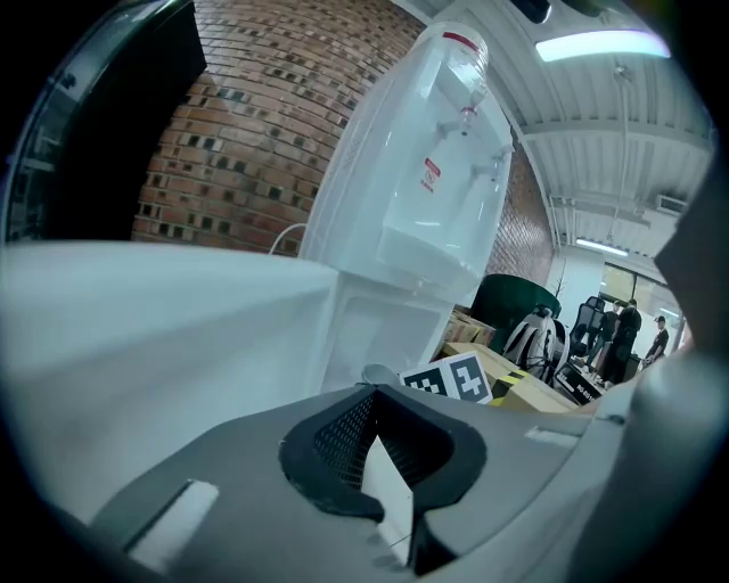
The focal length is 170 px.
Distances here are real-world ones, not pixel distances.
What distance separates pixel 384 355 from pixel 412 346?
68 millimetres

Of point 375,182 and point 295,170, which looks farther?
point 295,170

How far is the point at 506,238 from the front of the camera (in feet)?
4.60

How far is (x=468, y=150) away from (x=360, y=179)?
187mm

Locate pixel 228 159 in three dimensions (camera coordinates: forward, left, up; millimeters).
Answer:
(434, 509, 491)

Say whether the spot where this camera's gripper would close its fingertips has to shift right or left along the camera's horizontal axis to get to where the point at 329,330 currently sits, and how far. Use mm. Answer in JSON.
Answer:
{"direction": "left", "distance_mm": 50}

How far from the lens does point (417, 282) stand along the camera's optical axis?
198 mm

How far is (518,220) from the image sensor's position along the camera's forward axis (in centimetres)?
145.7

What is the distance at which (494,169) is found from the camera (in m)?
0.22

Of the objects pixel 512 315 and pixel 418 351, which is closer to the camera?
pixel 418 351

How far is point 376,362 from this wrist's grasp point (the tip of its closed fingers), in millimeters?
209

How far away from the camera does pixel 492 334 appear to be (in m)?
0.87

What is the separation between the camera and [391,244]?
164mm

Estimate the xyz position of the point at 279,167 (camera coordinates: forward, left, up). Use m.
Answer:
(0.531, 0.332, 0.478)

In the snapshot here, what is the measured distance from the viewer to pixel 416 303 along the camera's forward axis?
28.6 cm

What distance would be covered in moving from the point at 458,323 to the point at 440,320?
1.224 ft

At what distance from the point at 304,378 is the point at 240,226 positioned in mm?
646

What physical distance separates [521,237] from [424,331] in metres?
2.26

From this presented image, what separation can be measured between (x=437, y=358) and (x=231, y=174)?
1.05m

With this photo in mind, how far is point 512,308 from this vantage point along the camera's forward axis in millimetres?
1055

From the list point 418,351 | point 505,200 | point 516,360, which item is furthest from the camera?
point 505,200

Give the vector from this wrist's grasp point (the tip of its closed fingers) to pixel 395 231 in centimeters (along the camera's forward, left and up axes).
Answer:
(4.9, -2.0, 11.2)

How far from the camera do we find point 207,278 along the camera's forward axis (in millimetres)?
58

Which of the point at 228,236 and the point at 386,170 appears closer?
the point at 386,170

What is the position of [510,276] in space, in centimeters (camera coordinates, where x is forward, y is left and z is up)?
(100.4, -101.8, 11.8)

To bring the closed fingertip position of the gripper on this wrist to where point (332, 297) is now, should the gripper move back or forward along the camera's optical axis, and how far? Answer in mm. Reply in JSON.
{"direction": "forward", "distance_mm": 52}

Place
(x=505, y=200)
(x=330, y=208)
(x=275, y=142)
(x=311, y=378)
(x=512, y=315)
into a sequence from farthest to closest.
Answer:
(x=505, y=200)
(x=512, y=315)
(x=275, y=142)
(x=330, y=208)
(x=311, y=378)
